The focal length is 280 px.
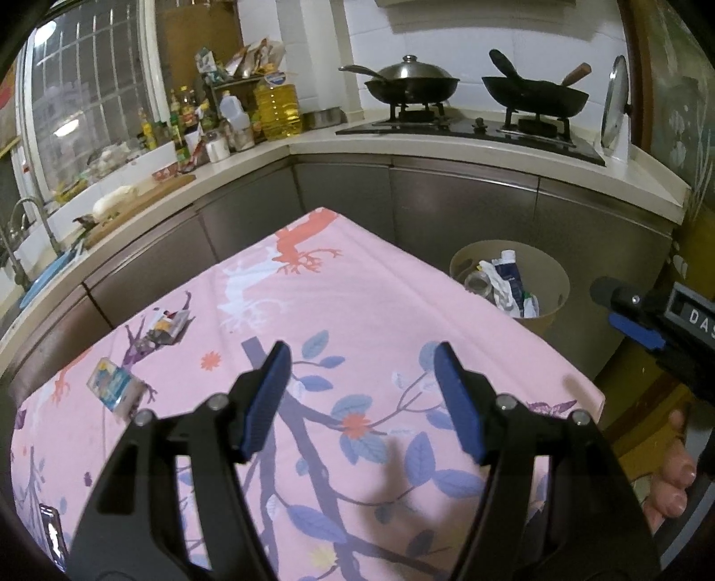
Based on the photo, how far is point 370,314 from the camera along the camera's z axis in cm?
34.5

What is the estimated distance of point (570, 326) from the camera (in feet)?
1.922

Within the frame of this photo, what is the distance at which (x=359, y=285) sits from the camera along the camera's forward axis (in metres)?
0.387

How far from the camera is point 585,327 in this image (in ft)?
1.822

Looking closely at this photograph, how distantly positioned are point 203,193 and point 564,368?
0.847 metres

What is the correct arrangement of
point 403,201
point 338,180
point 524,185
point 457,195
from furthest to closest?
point 338,180 → point 403,201 → point 457,195 → point 524,185

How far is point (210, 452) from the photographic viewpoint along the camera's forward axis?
54 millimetres

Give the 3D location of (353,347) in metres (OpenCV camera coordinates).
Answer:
(-0.011, 0.072, 0.310)

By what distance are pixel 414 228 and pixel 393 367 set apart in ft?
1.729

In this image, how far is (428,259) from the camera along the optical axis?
2.531ft

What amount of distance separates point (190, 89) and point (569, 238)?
1.524 m

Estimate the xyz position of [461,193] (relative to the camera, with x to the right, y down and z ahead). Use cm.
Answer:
(23.2, -21.3, 59.8)

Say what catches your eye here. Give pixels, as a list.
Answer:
- blue packet (114, 384)

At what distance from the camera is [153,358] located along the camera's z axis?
0.318 metres

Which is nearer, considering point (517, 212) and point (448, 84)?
point (517, 212)

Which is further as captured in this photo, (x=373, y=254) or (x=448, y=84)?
(x=448, y=84)

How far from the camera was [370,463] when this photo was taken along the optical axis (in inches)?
8.28

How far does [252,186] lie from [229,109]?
0.472 meters
